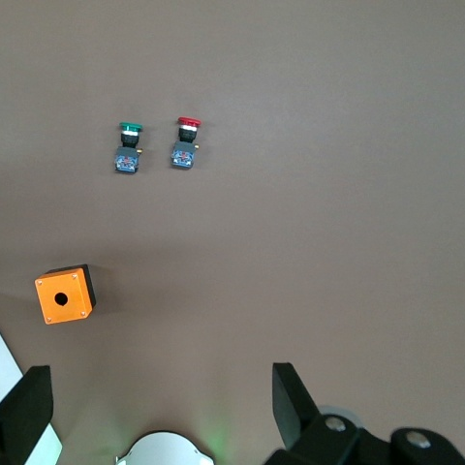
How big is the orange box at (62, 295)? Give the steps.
Actual size ≈ 8.4 cm
Edge pixels: (39, 301), (91, 290)
Size in the image = √((91 - 39)² + (301 - 290)²) = 53 px
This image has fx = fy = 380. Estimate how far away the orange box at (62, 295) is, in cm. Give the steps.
Depth = focal length × actual size / size in the image = 380 × 8.4 / 53 = 60.2 cm
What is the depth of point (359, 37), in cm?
59.4
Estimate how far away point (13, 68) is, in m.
0.611
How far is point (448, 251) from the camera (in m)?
0.648
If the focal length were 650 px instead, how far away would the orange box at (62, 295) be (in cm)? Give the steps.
Depth = focal length × actual size / size in the image = 650 × 8.4 / 53 = 103.0 cm
